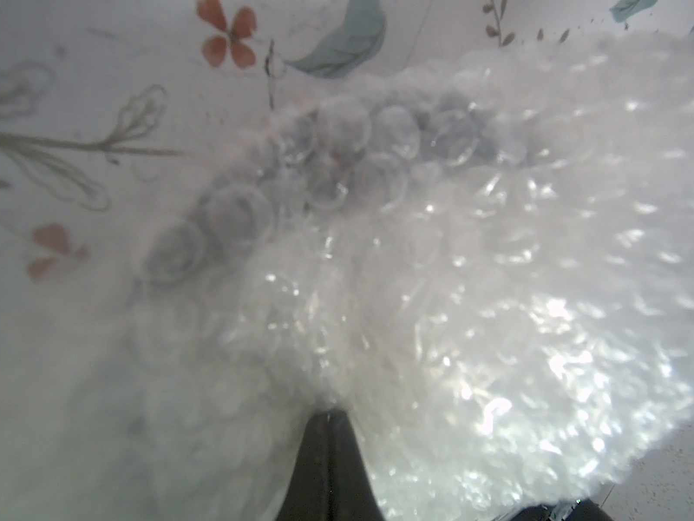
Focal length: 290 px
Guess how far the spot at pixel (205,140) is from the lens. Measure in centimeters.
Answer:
6.8 cm
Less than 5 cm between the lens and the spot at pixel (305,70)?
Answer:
no
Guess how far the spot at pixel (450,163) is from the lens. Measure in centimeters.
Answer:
7.6 cm
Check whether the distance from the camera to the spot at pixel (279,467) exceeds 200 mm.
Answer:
no
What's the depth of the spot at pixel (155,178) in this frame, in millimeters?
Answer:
66 mm
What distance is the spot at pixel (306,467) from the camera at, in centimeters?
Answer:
7.0 cm
